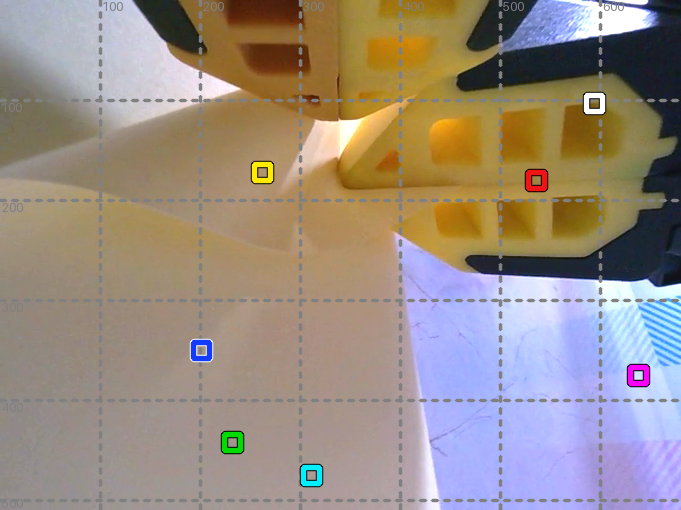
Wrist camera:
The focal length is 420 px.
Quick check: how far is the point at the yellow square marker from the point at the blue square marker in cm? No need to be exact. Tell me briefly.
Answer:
I get 4 cm.
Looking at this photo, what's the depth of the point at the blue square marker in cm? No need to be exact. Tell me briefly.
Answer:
Roughly 6 cm.
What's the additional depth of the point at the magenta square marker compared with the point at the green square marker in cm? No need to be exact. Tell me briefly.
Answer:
I'd say 29 cm.
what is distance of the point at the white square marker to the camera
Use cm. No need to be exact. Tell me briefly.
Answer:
Depth: 8 cm.
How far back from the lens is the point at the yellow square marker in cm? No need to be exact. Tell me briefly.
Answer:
It's 8 cm away.
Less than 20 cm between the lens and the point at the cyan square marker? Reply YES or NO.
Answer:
YES
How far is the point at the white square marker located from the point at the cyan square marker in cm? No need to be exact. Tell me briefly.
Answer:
About 8 cm.
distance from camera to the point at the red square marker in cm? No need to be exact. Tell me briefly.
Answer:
Its depth is about 8 cm.
